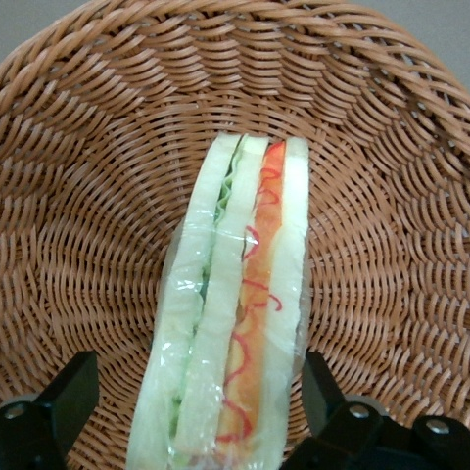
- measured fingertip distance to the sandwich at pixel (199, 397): 5 centimetres
